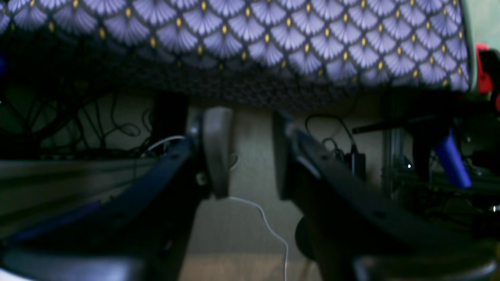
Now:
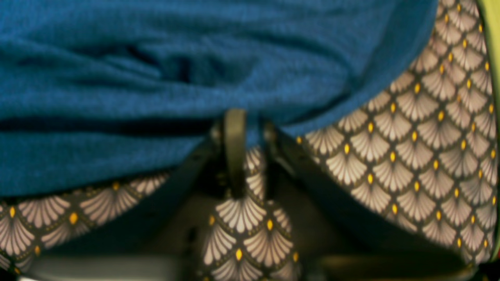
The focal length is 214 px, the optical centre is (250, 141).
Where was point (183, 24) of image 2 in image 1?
out of view
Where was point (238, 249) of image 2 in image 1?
[266, 35]
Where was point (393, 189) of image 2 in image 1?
[378, 14]
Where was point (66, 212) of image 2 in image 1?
out of view
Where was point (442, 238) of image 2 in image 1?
[415, 54]
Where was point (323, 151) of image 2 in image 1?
out of view
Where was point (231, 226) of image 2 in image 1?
[261, 19]
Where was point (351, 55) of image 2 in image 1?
out of view
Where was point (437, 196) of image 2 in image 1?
[412, 25]
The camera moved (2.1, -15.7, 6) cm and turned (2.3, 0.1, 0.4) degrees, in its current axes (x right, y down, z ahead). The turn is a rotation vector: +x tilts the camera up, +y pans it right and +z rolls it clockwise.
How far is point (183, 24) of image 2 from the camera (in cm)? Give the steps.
In image 1: out of view, so can't triangulate
Depth by eye: about 13.6 cm
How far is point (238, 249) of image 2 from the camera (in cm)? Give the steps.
In image 1: (266, 35)
Lens distortion: small
With the camera's turn undone = (266, 35) rotated by (-2.3, -0.1, -0.4) degrees = (265, 45)
Parallax in y = 45 - 249 = -204 px
Pixels from centre = 45 - 141 = -96 px
Depth = (focal length * move down - pixels from centre * move ahead) / parallax = (214 * (-15.7) - (-96) * 6) / (-204) = (-3359.8 - (-576)) / (-204) = -2783.8 / (-204) = 13.6 cm
